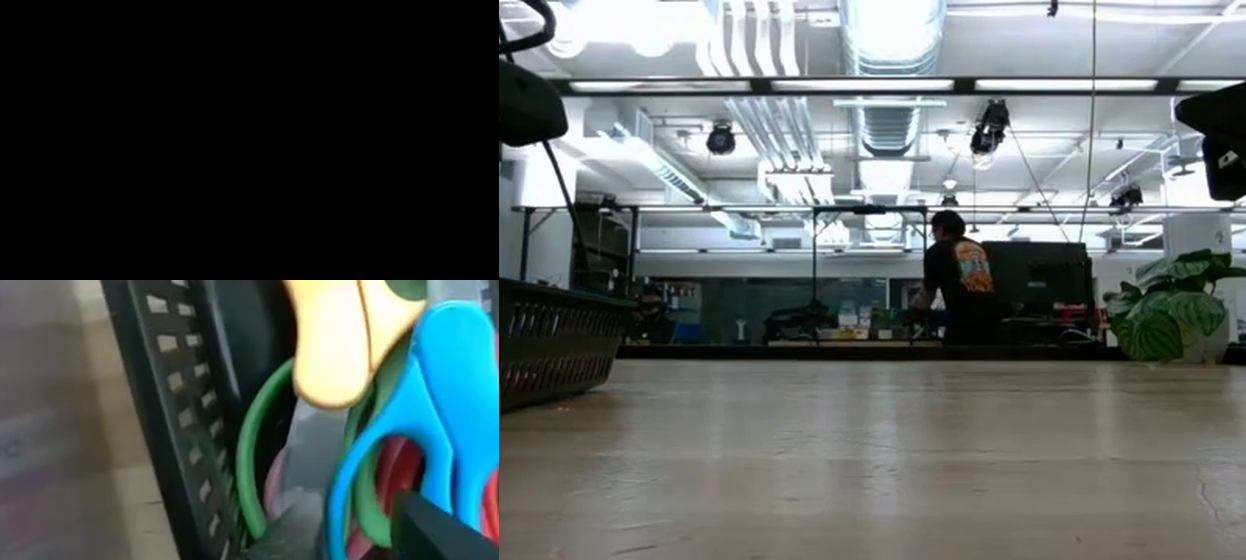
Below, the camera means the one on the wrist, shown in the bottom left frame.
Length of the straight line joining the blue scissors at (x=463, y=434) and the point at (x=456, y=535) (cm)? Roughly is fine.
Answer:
3 centimetres.
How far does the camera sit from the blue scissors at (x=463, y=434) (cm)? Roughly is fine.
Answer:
10 centimetres.
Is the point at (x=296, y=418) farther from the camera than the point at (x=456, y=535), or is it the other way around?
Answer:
The point at (x=296, y=418).
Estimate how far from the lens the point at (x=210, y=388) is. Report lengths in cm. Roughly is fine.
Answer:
12 centimetres.
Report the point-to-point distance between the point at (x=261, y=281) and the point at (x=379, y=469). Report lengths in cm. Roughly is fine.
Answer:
5 centimetres.
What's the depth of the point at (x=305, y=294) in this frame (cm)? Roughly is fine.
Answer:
12 centimetres.
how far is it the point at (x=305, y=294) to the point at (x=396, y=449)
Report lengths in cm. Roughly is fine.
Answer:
4 centimetres.
